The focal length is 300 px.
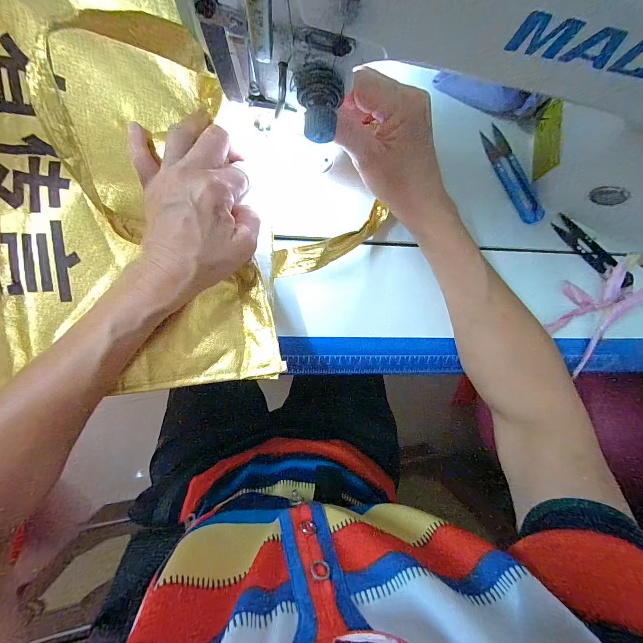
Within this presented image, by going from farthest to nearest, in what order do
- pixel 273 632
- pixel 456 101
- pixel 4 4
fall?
pixel 456 101 → pixel 4 4 → pixel 273 632

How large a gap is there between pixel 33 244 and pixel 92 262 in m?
0.039

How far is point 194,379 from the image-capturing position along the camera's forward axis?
0.249 m

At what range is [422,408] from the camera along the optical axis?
47.3cm

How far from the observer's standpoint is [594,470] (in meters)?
0.233

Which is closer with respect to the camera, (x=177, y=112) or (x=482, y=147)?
(x=177, y=112)

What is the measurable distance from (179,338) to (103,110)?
186mm

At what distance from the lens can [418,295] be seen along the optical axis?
28.5 centimetres

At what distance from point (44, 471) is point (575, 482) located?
1.232 ft

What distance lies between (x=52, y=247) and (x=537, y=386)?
0.396m

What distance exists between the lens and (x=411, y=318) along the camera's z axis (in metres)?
0.290

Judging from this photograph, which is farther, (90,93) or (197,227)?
(90,93)

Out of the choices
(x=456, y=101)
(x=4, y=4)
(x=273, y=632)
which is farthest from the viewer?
(x=456, y=101)

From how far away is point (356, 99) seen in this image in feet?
0.682

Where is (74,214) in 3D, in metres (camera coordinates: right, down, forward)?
(-0.187, -0.081, 0.230)

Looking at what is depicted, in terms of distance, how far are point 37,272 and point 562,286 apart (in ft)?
1.522

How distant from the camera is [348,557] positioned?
0.231 m

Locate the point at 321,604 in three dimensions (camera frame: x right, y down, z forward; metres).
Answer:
(0.000, 0.185, 0.198)

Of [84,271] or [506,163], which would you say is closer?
[84,271]

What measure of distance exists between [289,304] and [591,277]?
1.002 ft

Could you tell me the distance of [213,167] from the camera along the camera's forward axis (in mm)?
215

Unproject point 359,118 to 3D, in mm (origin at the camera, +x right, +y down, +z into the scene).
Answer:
(27, -142, 212)

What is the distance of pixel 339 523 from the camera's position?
26.2 centimetres
